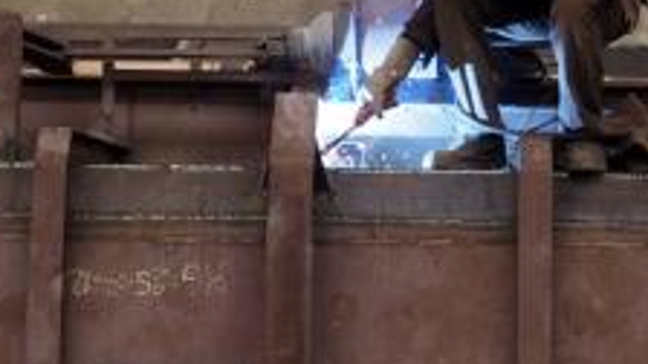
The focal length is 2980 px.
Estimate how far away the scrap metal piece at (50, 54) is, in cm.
1078.1
